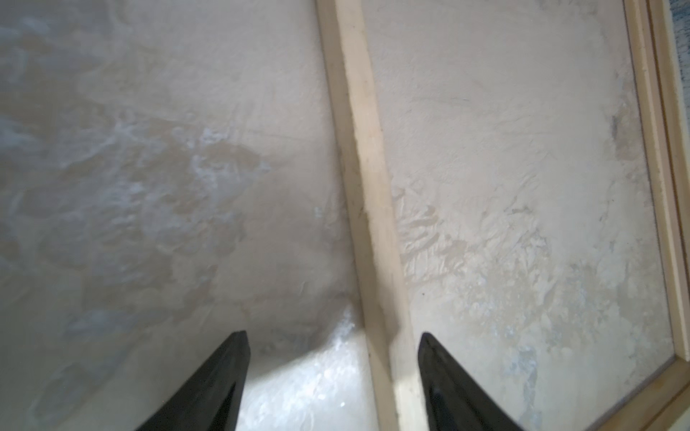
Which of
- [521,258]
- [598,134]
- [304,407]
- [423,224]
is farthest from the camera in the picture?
[598,134]

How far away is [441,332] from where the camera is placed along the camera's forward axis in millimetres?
140

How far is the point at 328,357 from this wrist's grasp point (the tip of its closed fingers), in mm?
28

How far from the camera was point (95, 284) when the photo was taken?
3.50 inches

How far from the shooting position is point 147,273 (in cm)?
9.4

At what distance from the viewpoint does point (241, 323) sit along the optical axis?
10.5 cm

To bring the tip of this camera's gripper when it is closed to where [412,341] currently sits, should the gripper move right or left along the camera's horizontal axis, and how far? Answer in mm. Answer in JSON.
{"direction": "right", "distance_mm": 38}

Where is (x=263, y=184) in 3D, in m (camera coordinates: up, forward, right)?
(0.010, 0.111, -0.032)

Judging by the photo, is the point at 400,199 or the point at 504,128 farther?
the point at 504,128

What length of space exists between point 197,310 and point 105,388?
0.04m

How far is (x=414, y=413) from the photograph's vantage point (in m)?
0.11

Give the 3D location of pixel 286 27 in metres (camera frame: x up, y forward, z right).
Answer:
(0.083, 0.118, -0.023)

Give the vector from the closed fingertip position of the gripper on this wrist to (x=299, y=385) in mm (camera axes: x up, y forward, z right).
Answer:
(-25, 17, -15)

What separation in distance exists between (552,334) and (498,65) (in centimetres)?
18.3

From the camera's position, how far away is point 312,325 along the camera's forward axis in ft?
0.38

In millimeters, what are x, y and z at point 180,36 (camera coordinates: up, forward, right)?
(69, 102, -65)

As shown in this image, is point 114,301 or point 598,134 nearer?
point 114,301

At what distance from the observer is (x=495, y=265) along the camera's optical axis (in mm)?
157

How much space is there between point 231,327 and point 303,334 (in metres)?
0.03

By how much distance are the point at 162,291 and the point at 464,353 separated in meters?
0.16

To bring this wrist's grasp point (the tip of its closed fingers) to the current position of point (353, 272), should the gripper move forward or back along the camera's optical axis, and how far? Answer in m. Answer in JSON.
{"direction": "forward", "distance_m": 0.029}

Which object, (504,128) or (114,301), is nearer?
(114,301)

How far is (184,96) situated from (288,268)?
3.25 inches

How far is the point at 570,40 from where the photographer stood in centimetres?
20.0

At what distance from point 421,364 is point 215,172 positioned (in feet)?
0.36

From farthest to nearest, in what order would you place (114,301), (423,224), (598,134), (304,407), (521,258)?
(598,134) > (521,258) > (423,224) > (304,407) > (114,301)

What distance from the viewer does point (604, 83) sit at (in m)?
0.21
